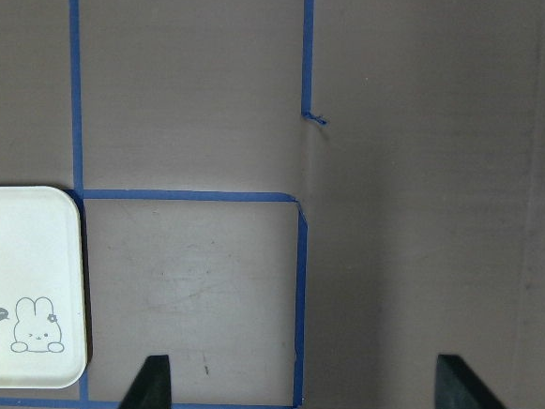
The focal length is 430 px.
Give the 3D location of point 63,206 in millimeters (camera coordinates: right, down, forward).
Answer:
(-223, 3, 463)

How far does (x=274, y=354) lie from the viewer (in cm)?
48.0

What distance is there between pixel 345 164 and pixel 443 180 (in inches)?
4.11

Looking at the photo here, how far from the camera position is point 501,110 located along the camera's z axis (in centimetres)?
44.8

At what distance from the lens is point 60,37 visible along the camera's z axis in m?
0.447

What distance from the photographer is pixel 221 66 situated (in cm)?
44.7

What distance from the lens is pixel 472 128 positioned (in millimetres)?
450

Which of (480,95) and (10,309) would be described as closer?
(480,95)

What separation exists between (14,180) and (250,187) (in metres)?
0.252

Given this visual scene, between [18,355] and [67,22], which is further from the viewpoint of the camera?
[18,355]

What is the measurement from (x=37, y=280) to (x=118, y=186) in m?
0.139

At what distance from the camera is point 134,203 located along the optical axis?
0.464m

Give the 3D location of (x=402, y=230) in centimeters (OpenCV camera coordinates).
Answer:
(13.9, 2.8, 46.3)

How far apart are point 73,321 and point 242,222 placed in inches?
8.50

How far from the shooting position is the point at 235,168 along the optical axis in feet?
1.503

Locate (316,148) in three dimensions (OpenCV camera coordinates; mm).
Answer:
(46, -59, 455)

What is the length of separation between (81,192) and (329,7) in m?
0.323

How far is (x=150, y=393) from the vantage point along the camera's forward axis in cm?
12.2

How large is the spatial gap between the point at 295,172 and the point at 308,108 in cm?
6.7

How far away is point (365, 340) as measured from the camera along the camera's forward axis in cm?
47.7
